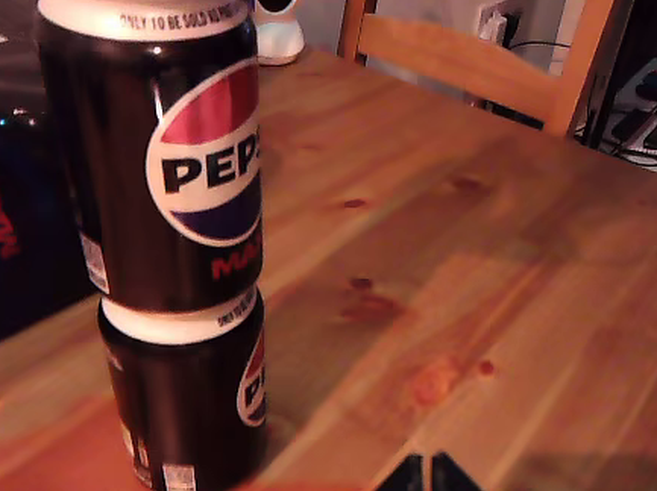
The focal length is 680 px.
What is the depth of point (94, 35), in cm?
18.6
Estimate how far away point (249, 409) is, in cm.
30.3
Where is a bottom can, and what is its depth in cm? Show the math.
Position in the image: (185, 370)
Endpoints: (117, 400), (264, 388)
Size in the image = √((264 - 117)² + (400 - 388)²) = 147 px
Actual size ≈ 6.0 cm
Depth = focal length × actual size / size in the image = 680 × 6.0 / 147 = 27.8 cm
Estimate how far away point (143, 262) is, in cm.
23.3
